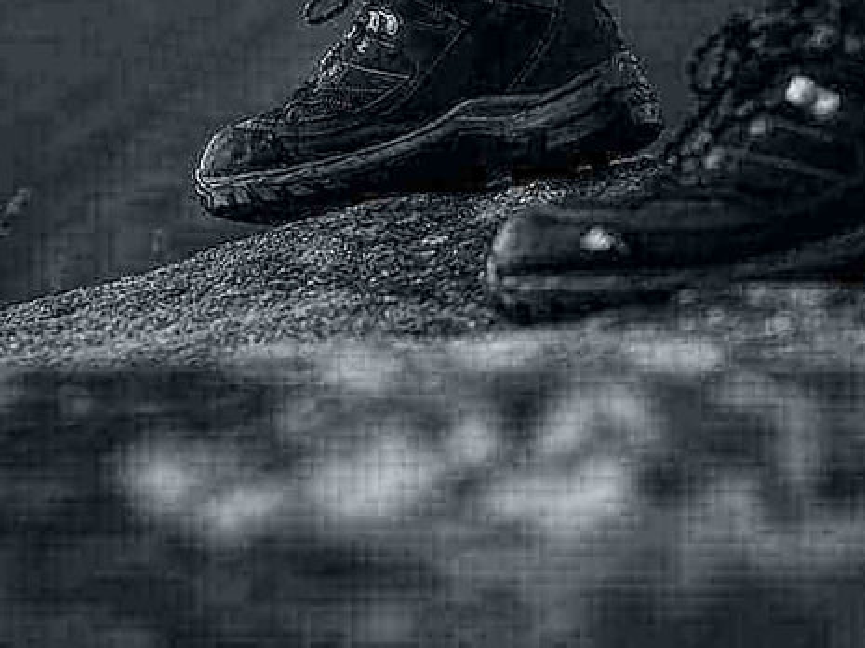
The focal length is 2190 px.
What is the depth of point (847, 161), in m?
1.08
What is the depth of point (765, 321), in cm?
104.5
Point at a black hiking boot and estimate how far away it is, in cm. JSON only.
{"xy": [441, 71], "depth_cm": 137.8}
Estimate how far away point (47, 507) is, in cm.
89.2
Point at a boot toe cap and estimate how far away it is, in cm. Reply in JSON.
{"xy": [240, 151], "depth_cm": 140.2}
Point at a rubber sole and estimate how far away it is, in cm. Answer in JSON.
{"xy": [458, 149], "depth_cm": 139.4}
